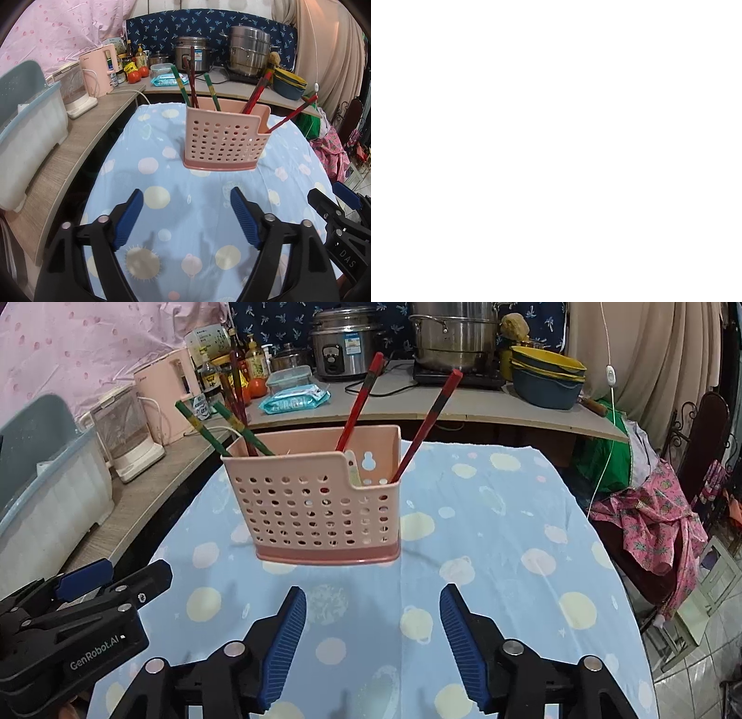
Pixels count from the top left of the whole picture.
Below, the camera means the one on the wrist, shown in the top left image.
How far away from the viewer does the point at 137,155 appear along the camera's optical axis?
350mm

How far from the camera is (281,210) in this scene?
24.3 centimetres

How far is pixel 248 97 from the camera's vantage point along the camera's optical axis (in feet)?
1.992

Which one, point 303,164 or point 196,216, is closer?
point 196,216

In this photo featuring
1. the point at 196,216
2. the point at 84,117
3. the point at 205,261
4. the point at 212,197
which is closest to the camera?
the point at 205,261

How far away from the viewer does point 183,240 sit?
21.5cm

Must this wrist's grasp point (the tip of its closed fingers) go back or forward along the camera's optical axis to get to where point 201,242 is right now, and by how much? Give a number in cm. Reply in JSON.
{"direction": "forward", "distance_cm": 8.3}

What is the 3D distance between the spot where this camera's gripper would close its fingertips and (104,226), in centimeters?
8.3

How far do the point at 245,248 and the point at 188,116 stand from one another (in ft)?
0.861

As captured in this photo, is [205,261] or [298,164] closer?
[205,261]

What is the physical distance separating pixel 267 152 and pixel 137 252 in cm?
40.9

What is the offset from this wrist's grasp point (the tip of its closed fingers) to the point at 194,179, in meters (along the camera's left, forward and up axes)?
(-0.019, 0.176, -0.028)

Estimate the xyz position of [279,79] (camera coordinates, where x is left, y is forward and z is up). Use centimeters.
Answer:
(-55.6, 63.5, 42.0)

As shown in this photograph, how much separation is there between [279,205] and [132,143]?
40.9cm

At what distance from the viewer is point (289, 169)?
32.2 cm

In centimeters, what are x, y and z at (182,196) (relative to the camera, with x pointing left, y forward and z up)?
(0.6, 27.9, -9.2)

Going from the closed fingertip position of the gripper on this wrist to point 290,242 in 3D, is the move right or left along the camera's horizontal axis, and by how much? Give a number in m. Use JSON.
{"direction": "right", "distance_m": 0.062}

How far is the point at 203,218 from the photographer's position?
0.246 meters

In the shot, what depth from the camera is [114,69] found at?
534mm

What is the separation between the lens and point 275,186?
0.942ft

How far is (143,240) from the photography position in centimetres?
21.1

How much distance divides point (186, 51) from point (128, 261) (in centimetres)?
99.4

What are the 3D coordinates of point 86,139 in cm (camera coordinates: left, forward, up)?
(29.1, 34.1, 3.4)

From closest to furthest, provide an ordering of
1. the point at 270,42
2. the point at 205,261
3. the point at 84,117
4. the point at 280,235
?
the point at 280,235
the point at 205,261
the point at 84,117
the point at 270,42

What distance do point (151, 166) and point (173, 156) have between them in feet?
0.197

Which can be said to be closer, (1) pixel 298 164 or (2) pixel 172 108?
(1) pixel 298 164

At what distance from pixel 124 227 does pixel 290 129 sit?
63.3cm
